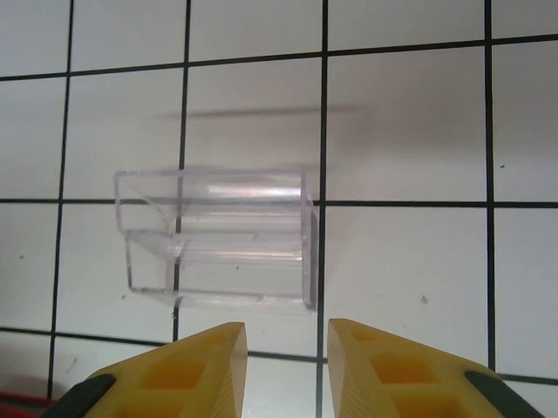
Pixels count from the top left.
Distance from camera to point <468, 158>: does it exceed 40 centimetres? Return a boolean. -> False
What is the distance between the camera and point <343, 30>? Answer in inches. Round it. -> The camera is 9 inches from point <343, 30>.
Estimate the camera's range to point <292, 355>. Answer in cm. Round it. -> About 22 centimetres.
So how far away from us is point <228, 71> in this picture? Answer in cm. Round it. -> That's 24 centimetres.
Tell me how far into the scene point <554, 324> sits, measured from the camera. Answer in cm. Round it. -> It's about 19 centimetres away.
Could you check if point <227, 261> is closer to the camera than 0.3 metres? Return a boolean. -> True
